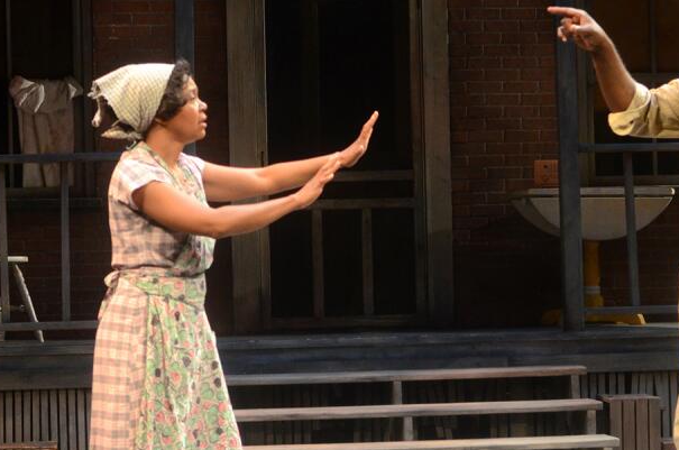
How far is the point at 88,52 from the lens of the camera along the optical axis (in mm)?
10854

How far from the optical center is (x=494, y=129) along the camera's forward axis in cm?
1112

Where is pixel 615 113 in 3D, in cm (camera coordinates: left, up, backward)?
(-89, 36, -548)

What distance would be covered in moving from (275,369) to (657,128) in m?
3.68

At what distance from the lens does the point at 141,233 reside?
4974mm

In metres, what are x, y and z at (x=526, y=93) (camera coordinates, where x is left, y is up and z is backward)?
(-1.23, 0.86, -11.15)

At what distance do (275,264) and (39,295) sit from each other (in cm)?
160

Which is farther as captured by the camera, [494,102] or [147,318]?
[494,102]

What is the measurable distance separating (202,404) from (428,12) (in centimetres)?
638

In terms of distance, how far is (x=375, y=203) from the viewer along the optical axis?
36.3ft

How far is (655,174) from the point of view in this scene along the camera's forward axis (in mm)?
11117

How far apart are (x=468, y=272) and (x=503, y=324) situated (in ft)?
1.36

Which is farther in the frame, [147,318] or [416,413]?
[416,413]

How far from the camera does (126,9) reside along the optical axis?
35.8 ft

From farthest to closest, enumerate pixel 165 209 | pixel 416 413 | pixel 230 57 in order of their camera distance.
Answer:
pixel 230 57 > pixel 416 413 > pixel 165 209

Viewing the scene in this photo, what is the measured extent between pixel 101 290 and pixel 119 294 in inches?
232

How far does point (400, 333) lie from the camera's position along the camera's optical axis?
9.75 m

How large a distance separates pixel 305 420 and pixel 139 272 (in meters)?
3.91

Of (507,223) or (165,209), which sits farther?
(507,223)

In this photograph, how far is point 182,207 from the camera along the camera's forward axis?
479 cm

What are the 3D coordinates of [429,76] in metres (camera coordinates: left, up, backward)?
(-0.58, 0.96, -10.99)

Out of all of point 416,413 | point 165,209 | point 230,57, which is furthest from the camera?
point 230,57

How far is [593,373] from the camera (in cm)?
906
